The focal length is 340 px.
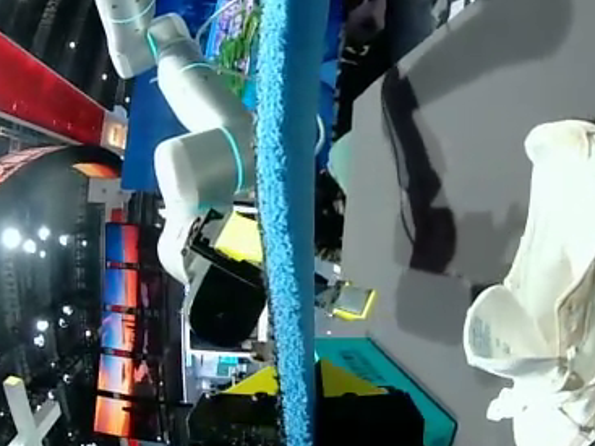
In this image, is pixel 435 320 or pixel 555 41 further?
pixel 435 320

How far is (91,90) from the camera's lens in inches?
221.72

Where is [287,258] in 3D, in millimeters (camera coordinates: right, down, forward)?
(-2, 6, 61)

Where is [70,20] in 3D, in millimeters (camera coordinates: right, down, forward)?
(-4158, -3672, 4377)

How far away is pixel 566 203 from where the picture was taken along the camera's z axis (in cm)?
19.3

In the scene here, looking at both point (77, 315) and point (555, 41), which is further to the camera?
point (77, 315)

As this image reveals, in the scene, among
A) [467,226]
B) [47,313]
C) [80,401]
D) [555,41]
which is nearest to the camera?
[555,41]

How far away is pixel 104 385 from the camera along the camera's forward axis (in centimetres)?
572.1

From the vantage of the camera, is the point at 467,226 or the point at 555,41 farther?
the point at 467,226

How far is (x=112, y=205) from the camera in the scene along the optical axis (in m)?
6.274

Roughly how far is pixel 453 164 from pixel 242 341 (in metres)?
0.379

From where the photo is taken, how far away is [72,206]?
563.4cm

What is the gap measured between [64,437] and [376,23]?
28.837 ft

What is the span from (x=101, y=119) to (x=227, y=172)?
6910mm

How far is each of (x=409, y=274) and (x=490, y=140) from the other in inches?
11.16

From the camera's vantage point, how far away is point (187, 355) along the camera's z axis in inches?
243.17

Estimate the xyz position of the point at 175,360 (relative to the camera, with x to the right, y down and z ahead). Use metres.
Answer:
(-2.446, 2.702, 6.136)

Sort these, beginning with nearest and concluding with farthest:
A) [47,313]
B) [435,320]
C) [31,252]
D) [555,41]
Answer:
[555,41] → [435,320] → [31,252] → [47,313]

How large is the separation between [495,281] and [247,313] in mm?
285

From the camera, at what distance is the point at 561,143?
163 mm

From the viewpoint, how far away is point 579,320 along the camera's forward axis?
147 mm

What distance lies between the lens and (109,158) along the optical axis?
19.694ft

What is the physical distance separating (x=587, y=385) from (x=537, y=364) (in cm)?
6.9
